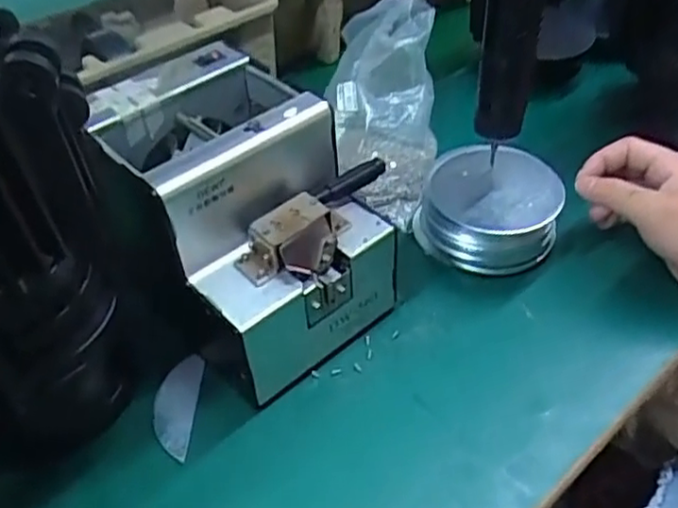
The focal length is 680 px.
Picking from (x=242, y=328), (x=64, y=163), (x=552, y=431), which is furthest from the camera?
(x=552, y=431)

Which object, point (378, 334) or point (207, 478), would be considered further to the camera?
point (378, 334)

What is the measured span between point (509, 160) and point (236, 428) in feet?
0.907

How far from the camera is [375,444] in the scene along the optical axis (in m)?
0.422

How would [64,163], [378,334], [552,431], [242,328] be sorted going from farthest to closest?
1. [378,334]
2. [552,431]
3. [242,328]
4. [64,163]

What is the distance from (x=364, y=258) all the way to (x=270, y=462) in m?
0.137

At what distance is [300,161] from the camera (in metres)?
0.420

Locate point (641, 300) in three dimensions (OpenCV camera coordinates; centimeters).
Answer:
(21.3, 3.3, 47.7)

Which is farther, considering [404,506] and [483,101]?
[483,101]

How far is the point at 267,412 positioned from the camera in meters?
0.427

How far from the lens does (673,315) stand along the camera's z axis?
1.517 ft

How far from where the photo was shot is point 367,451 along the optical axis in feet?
1.370

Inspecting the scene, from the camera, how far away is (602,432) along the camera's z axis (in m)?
0.411

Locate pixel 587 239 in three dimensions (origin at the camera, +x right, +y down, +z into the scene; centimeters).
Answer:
(19.2, -1.1, 52.1)

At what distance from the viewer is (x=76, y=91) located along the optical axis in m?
0.307

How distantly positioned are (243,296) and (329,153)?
0.106 metres

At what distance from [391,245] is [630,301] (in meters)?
0.182

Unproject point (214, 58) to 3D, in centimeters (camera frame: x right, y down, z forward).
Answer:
(-8.3, -13.1, 45.3)

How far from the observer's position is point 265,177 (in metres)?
0.412

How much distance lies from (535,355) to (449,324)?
0.062 meters

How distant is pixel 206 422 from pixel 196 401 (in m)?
0.018

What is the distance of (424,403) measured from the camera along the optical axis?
439mm
